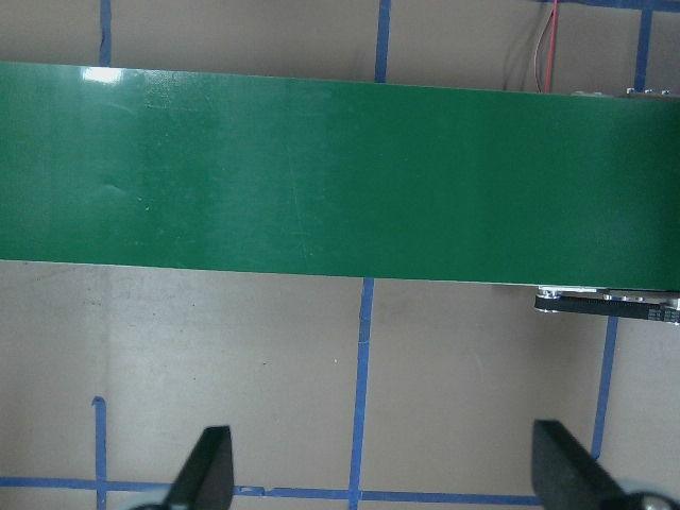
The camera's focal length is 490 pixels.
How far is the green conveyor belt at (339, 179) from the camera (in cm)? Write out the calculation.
Real span: about 14.5 cm
Endpoints: (335, 274), (344, 83)
Apparent span = sqrt((344 - 335)^2 + (274 - 83)^2) = 191 px
Depth = focal length * real span / apparent span = 490 * 14.5 / 191 = 37.2 cm
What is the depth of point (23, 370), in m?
0.462
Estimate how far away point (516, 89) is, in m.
0.445
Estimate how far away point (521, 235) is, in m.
0.388
